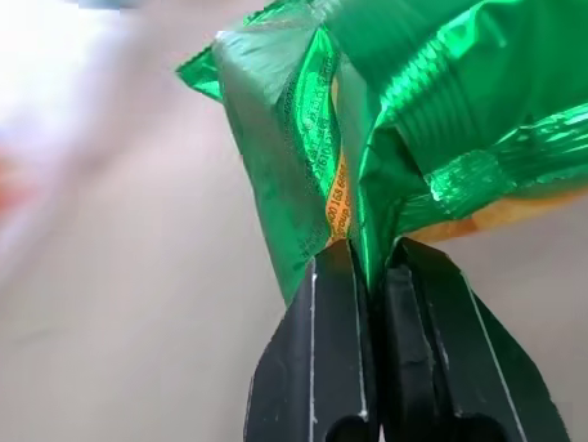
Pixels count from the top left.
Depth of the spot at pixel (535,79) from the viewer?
3 in
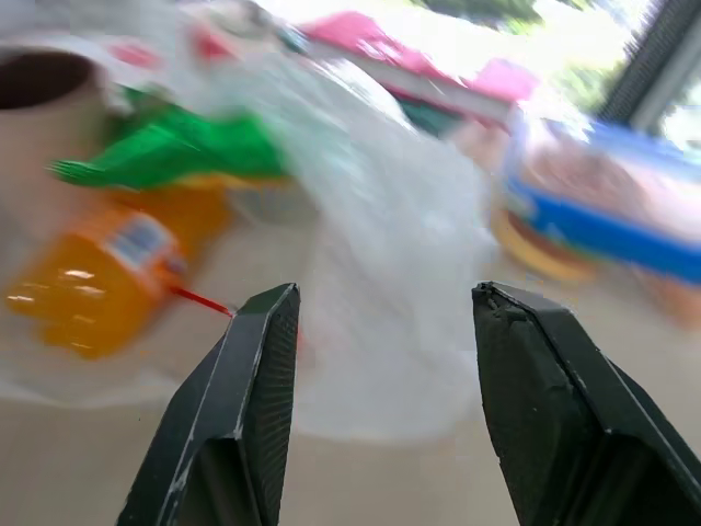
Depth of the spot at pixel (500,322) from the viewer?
3 in
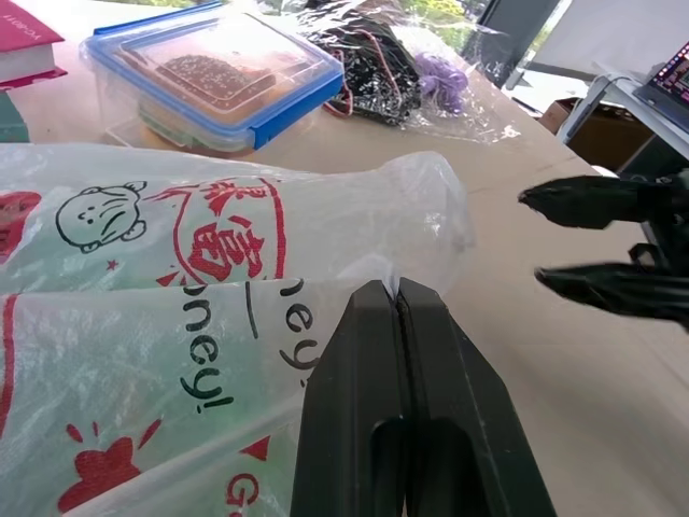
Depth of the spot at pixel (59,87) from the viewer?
14 in
